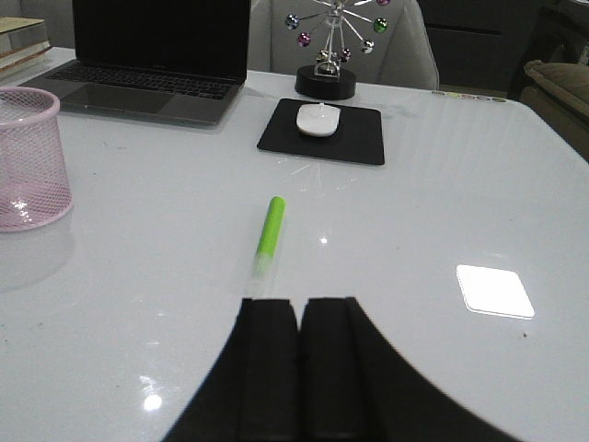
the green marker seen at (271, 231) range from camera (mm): 400
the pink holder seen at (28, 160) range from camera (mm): 368
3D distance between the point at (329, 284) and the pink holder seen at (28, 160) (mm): 263
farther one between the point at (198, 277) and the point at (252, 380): point at (198, 277)
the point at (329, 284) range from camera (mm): 369
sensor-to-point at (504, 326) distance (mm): 346
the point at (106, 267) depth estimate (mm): 364
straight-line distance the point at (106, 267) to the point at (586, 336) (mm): 375
